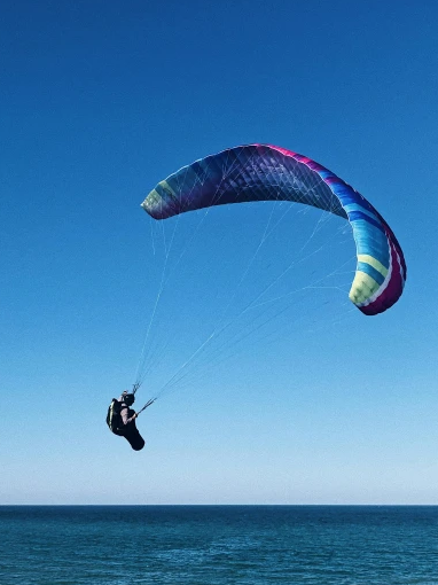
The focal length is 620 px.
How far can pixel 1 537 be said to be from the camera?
68676mm

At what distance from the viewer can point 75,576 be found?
117 feet

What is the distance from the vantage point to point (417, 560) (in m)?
45.0

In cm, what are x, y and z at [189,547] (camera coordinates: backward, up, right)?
(-5599, -2303, -263)

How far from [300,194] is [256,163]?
1.85 meters

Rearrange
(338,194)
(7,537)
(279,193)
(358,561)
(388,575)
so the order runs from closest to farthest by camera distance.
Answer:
(338,194) < (279,193) < (388,575) < (358,561) < (7,537)

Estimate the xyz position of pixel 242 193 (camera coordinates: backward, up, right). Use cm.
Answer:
(-2113, 343, 81)

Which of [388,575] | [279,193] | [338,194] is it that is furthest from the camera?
[388,575]

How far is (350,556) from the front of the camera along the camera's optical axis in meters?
46.8

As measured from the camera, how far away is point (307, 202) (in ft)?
67.0

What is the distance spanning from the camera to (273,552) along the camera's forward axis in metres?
50.4

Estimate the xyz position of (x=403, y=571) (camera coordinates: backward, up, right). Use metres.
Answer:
(-38.14, -17.25, 11.42)

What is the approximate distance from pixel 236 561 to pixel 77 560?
1142cm

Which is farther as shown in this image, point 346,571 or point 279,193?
point 346,571

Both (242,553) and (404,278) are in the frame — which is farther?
(242,553)

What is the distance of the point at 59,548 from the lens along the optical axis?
54.2 meters

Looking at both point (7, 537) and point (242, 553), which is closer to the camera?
point (242, 553)

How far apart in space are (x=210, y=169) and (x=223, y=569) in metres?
28.6

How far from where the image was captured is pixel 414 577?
35545 millimetres

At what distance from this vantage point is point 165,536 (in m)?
72.4

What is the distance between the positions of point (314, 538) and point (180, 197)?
2253 inches

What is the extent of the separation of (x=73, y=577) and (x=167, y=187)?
2523cm

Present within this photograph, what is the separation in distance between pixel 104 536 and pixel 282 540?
21385 millimetres
